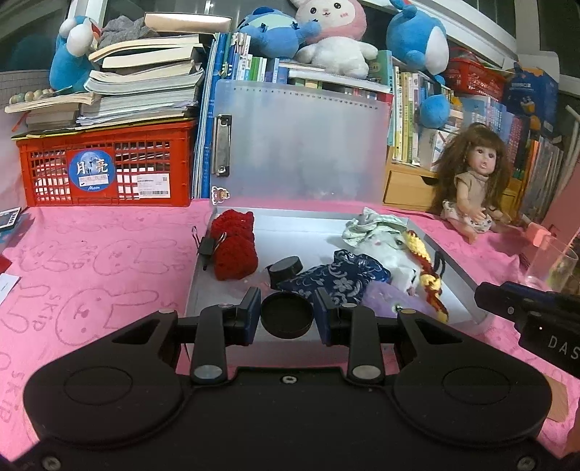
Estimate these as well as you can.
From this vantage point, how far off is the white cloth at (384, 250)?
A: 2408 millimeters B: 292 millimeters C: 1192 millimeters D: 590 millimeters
B
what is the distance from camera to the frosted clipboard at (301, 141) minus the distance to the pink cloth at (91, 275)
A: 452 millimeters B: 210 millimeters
B
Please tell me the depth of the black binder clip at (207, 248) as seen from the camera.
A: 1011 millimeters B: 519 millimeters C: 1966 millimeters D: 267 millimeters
D
